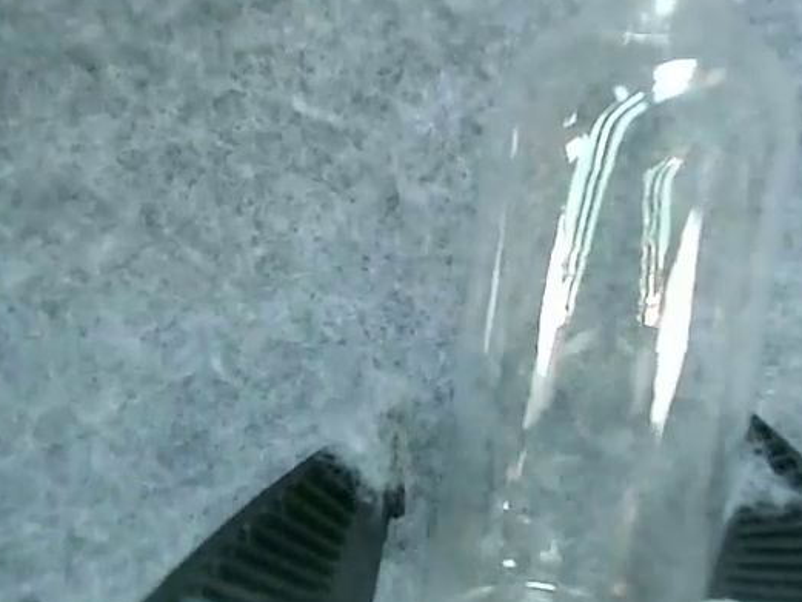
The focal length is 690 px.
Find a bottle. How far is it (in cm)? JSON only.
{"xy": [642, 134], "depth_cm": 11.2}
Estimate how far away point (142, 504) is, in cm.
12.5
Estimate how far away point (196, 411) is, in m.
0.122
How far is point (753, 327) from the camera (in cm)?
11.9
